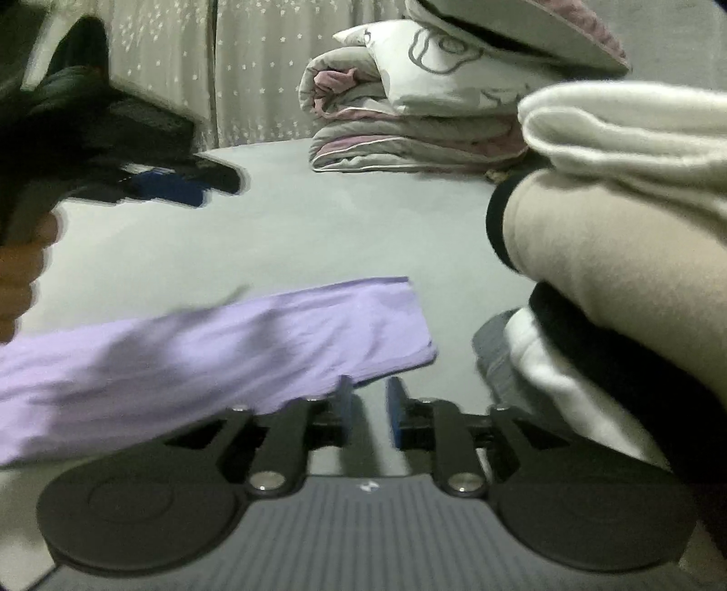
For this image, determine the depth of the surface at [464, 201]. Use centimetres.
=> The camera is 45.3 centimetres from the surface at [464, 201].
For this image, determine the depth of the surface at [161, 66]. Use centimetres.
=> The camera is 147.3 centimetres from the surface at [161, 66].
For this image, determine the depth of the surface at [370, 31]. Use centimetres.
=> The camera is 54.6 centimetres from the surface at [370, 31].
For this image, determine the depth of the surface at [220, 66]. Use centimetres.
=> The camera is 155.7 centimetres from the surface at [220, 66].
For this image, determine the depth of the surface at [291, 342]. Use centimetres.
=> The camera is 21.4 centimetres from the surface at [291, 342].
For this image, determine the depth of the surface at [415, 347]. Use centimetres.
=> The camera is 20.9 centimetres from the surface at [415, 347].
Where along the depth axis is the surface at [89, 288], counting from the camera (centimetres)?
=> 27.0 centimetres.
